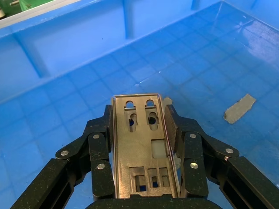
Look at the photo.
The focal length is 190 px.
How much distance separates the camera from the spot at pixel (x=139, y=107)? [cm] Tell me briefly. From where the picture was taken, the spot at pixel (x=139, y=107) is about 16.8 cm away.
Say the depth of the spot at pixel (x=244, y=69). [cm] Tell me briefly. The spot at pixel (x=244, y=69) has a depth from the camera of 26.8 cm.
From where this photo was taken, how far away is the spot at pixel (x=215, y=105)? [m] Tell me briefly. From the viewpoint of this photo, the spot at pixel (x=215, y=105) is 0.233 m away.
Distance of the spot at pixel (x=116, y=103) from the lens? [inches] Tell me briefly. Looking through the camera, the spot at pixel (x=116, y=103) is about 6.7 in away.
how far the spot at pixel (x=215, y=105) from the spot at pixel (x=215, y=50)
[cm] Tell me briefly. The distance from the spot at pixel (x=215, y=105) to the spot at pixel (x=215, y=50) is 10.1 cm.
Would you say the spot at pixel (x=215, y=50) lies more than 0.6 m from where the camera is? no
